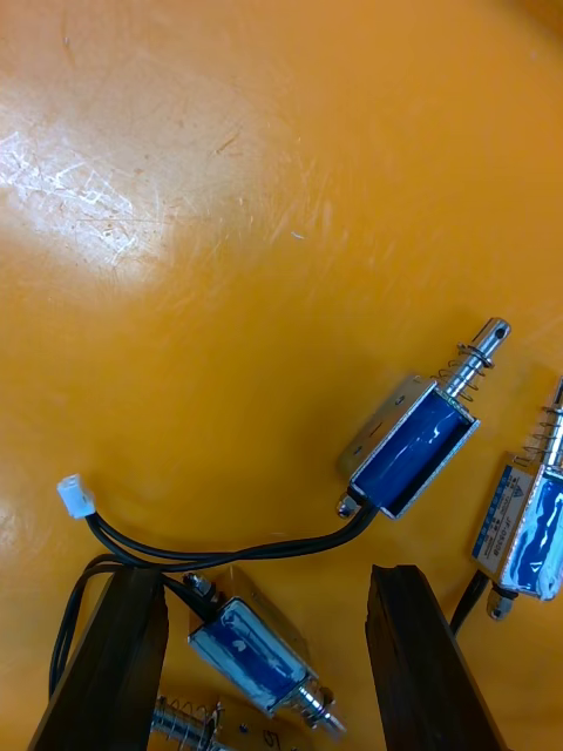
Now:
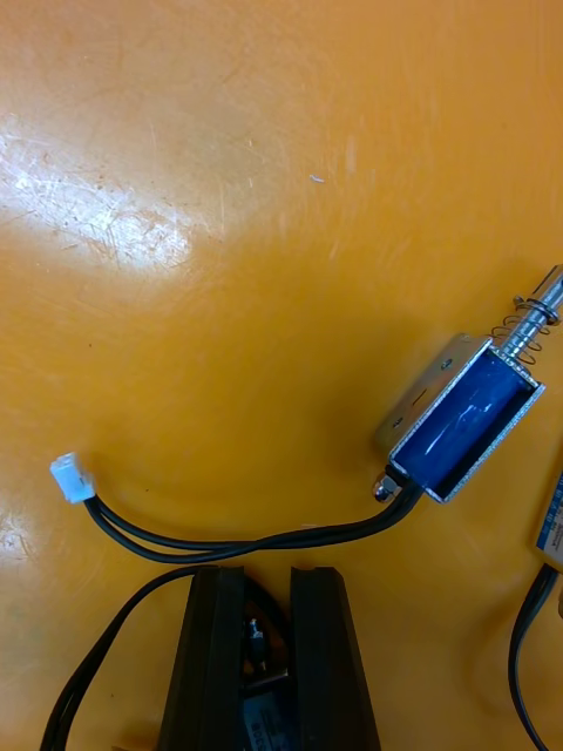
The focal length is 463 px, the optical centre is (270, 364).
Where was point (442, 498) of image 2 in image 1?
[394, 515]
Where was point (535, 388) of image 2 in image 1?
[472, 423]
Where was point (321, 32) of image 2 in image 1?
[306, 112]
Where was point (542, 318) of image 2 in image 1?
[479, 363]
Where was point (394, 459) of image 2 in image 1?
[354, 483]
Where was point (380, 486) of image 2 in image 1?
[343, 504]
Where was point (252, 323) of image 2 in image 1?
[236, 357]
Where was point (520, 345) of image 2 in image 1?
[460, 386]
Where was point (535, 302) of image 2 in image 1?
[474, 349]
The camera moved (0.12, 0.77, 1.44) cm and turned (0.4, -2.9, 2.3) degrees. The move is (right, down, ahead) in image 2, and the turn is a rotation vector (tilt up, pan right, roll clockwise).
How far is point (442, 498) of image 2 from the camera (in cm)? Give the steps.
Same point in image 1: (394, 515)
Lens distortion: small
Corrected for the turn = (394, 515) rotated by (-0.4, 2.9, -2.3) degrees = (426, 515)
Shift in y = 515 - 498 = 17 px
Pixels from centre = 515 - 364 = 151 px
Depth = (focal length * move down - pixels from centre * move ahead) / shift = (463 * 0.77 - 151 * 1.44) / 17 = (356.51 - 217.44) / 17 = 139.07 / 17 = 8.2 cm
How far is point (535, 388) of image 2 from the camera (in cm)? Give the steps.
Same point in image 1: (472, 423)
Lens distortion: small
Corrected for the turn = (472, 423) rotated by (-0.4, 2.9, -2.3) degrees = (503, 419)
Shift in x = 503 - 535 = -32 px
Pixels from centre = 503 - 270 = 233 px
Depth = (focal length * move right - pixels from centre * move ahead) / shift = (463 * 0.12 - 233 * 1.44) / (-32) = (55.56 - 335.52) / (-32) = -279.96 / (-32) = 8.7 cm
